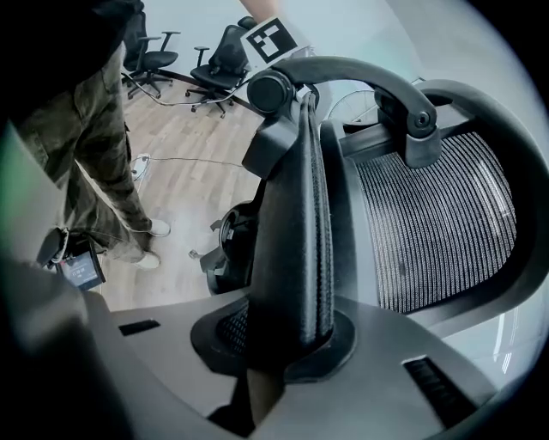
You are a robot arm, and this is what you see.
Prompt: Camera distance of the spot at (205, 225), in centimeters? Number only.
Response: 92.8

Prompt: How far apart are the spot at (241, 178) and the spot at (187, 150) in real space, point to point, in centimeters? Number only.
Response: 58.1

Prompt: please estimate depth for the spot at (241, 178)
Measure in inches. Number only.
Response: 48.8

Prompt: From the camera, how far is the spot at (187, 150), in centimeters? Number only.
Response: 97.5

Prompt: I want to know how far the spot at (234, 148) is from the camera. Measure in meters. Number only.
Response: 1.295

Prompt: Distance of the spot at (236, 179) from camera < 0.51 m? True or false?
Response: False

